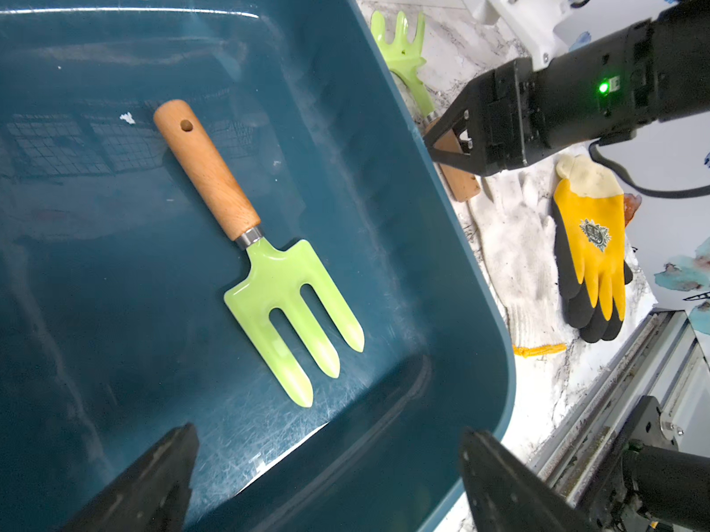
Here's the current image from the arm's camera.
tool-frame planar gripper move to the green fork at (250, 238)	left by 2.0 inches / up by 0.7 inches
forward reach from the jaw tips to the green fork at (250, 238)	4.7 inches
